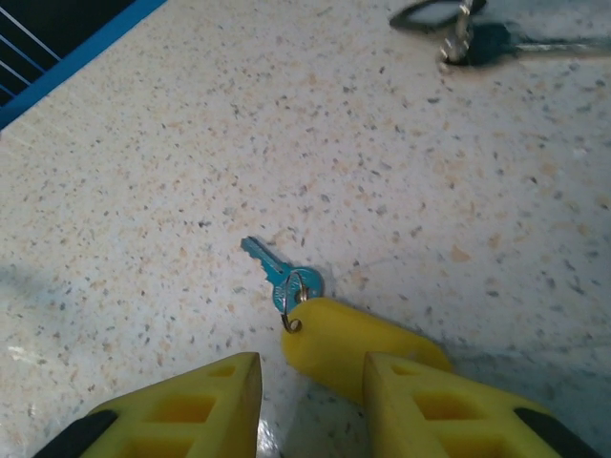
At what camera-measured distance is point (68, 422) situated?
13.4cm

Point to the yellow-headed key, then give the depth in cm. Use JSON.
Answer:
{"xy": [348, 346], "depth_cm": 10.1}

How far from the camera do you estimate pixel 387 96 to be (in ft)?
0.46

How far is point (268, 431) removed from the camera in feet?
0.34

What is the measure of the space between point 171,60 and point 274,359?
7.56 inches

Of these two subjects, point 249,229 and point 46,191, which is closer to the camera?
point 249,229

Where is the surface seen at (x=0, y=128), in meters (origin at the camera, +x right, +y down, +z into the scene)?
(-0.262, -0.090, 0.317)

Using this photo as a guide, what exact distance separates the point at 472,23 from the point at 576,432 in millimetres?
135

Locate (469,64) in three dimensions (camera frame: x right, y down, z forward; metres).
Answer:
(0.057, -0.060, 0.131)

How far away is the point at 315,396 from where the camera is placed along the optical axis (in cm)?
10.3

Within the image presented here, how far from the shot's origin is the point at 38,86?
12.88 inches

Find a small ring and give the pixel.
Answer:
[294,303]

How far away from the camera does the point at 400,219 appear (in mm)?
116

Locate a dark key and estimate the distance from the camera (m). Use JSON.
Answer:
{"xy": [492, 43], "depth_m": 0.131}

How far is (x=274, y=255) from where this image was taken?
129 millimetres

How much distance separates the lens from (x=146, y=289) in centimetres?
14.7

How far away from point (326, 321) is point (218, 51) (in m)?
0.17

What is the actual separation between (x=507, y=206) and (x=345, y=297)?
0.173 feet

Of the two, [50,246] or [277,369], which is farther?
[50,246]

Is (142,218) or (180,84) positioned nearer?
(142,218)
